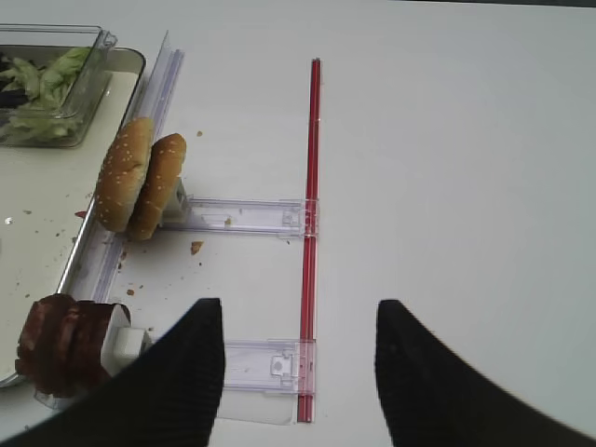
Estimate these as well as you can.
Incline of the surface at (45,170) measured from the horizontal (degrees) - 0°
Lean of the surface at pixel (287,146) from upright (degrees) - 90°
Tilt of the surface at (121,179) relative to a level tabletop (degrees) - 24°
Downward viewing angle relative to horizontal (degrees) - 56°
